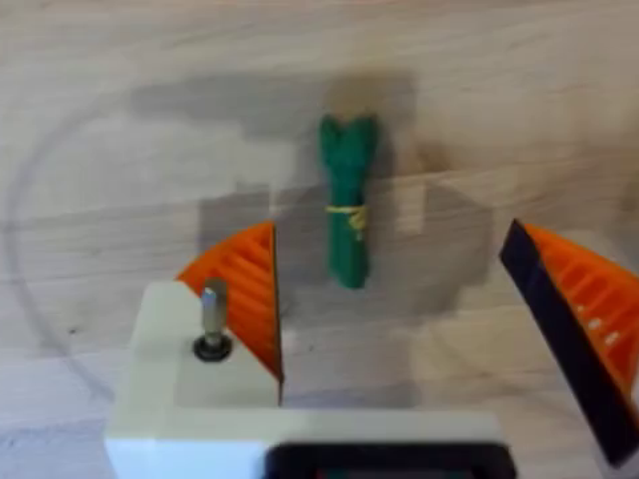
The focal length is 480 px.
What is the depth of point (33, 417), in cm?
30.9
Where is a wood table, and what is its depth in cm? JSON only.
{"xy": [15, 160], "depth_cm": 28.7}
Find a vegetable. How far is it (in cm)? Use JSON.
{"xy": [346, 198], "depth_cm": 27.9}
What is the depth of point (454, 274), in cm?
30.3
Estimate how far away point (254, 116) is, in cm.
28.8
